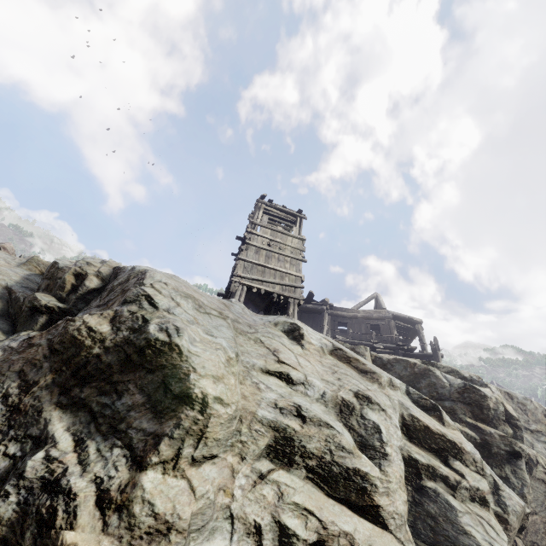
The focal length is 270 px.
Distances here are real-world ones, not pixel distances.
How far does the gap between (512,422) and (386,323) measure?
13.6 meters

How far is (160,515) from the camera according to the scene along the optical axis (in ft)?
7.11

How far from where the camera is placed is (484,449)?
6.68 meters

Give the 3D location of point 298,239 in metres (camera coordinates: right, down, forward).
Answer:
(1.46, -1.96, 15.86)

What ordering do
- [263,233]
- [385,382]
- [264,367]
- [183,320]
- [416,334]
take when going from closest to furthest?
1. [183,320]
2. [264,367]
3. [385,382]
4. [263,233]
5. [416,334]

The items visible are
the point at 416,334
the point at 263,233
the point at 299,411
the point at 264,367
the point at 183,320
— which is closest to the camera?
the point at 183,320

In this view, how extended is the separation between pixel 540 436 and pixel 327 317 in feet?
39.3

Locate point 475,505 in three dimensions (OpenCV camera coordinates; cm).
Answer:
(343, 394, 462)

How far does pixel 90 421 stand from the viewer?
9.04 ft

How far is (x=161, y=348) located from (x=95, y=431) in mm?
959

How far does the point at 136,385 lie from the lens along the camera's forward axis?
9.25ft

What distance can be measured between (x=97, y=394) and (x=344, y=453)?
3092 millimetres

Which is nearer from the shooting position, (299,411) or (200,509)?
(200,509)

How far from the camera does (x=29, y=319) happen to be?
443 cm

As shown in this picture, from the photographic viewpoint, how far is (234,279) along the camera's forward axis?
44.2ft

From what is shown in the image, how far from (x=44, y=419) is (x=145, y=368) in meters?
1.10

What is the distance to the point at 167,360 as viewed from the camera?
2787mm

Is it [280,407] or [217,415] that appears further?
[280,407]

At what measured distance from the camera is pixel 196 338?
3.19 metres

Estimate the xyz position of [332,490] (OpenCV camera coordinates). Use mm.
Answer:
(766, 2804, 3525)

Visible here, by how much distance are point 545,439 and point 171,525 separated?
40.5 feet

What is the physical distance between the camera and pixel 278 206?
1636cm

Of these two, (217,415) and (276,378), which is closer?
(217,415)
